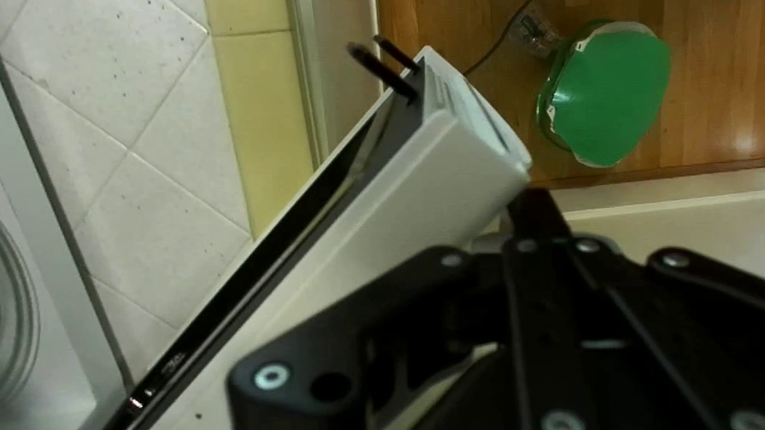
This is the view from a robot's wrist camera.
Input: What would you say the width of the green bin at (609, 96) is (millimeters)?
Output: approximately 223 millimeters
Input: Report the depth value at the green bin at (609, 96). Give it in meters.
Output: approximately 1.049 meters
